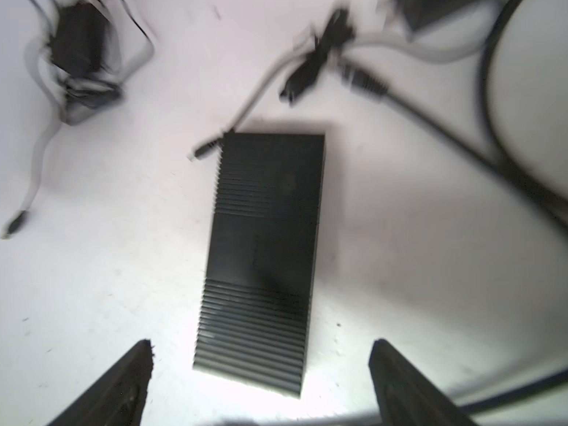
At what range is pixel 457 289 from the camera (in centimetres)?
15.4

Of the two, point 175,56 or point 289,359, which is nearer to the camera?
point 289,359

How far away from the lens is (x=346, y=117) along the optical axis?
17.3 cm

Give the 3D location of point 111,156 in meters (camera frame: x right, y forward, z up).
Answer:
(-0.152, 0.203, 0.047)

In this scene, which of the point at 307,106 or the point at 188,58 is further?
the point at 188,58

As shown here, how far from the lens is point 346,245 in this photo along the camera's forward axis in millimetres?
165

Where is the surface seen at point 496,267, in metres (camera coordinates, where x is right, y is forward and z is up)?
(0.120, 0.152, -0.029)

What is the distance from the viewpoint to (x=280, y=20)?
0.617 feet

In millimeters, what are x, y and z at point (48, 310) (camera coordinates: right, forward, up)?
(-208, 199, -81)

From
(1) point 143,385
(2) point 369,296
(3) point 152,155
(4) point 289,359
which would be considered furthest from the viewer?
(3) point 152,155

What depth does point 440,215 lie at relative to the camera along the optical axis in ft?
0.521

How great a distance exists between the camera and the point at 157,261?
0.186 m

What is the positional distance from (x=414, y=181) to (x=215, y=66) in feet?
0.553

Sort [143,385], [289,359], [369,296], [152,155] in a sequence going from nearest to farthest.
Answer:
[143,385] → [289,359] → [369,296] → [152,155]

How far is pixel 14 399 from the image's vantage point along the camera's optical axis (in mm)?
195

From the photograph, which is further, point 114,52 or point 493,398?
point 114,52

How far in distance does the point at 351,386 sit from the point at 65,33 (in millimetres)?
337

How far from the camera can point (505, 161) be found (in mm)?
152

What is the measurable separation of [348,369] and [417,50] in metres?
0.197

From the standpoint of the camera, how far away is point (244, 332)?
14.5cm

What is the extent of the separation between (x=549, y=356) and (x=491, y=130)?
11.9 cm

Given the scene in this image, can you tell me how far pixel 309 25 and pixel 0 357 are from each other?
0.376 meters

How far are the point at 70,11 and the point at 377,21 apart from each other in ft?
0.821
